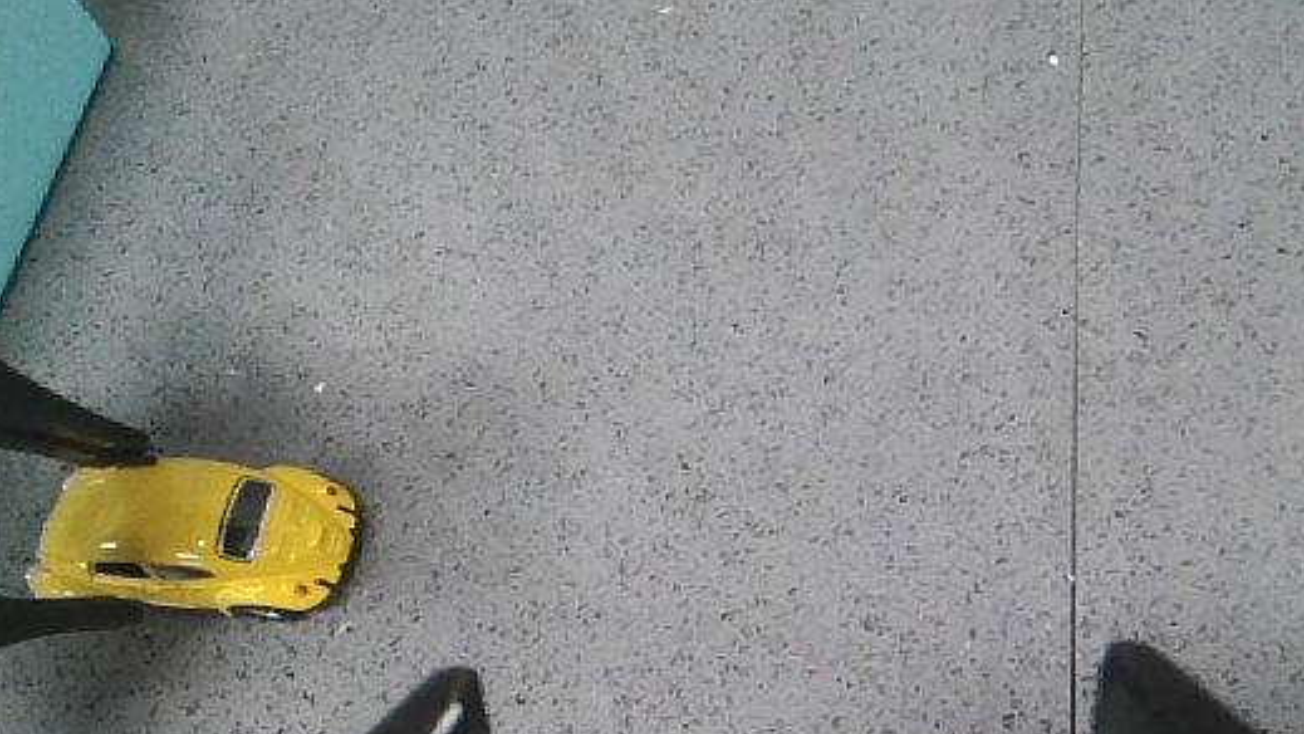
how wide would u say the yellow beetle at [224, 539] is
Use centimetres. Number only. 4.4
